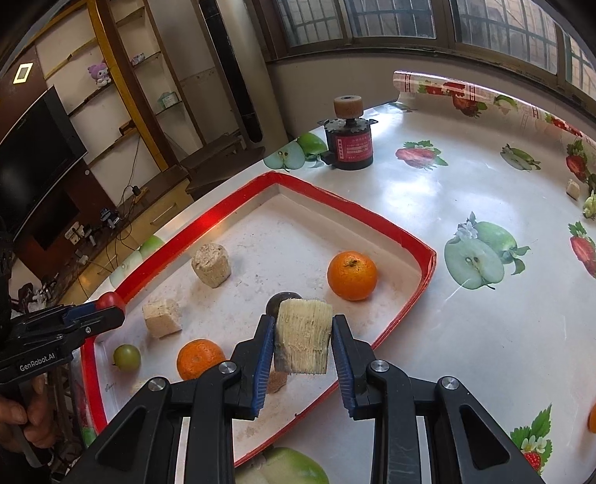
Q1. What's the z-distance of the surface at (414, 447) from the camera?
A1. 4 cm

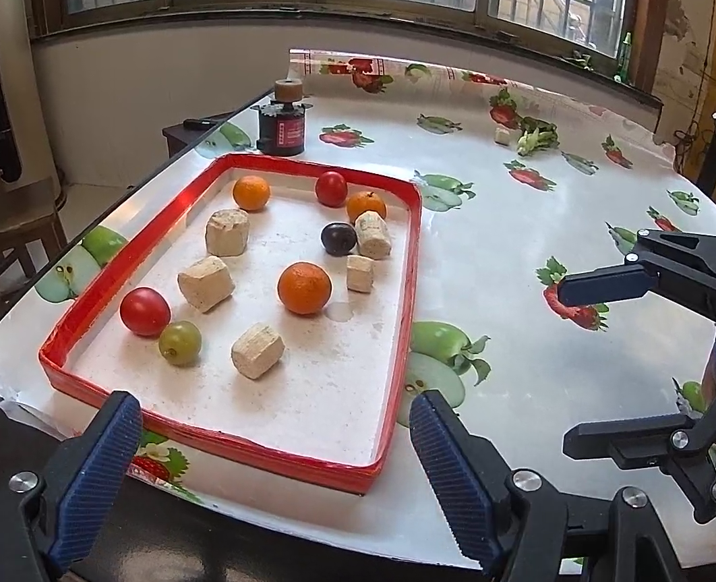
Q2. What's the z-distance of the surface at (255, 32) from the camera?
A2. 131 cm

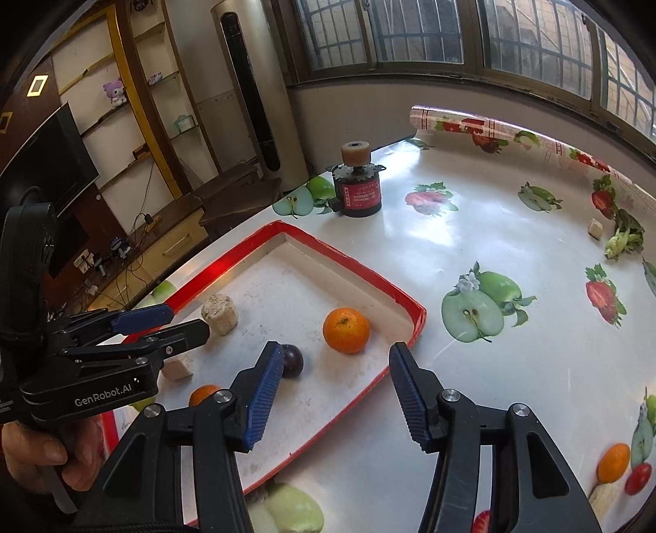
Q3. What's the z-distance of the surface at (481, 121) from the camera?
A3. 31 cm

